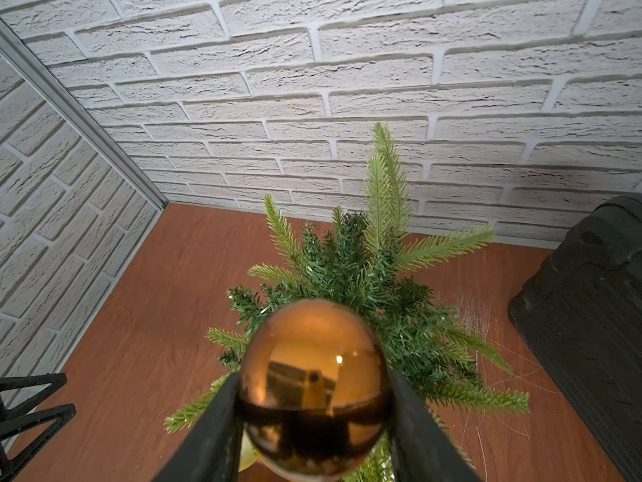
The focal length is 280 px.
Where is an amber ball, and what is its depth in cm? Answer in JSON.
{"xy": [314, 383], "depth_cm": 7.3}
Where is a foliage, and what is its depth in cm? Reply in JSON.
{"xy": [344, 266], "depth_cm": 23.2}
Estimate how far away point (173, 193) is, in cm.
83.5
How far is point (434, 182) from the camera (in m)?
0.51
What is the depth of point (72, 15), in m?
0.47
